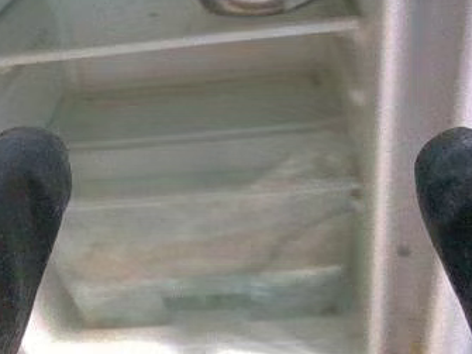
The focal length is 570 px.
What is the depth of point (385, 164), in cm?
47.5
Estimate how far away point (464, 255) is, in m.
0.087
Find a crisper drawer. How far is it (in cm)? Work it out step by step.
Location: (257, 254)
Edges: (55, 265), (350, 246)
Span in pixels = √((350 − 55)² + (265 − 246)²) = 296 px
Actual span ≈ 34.6 cm
Distance = focal length × actual span ÷ span in pixels = 570 × 34.6 ÷ 296 = 66.6 cm
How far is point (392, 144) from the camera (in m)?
0.454
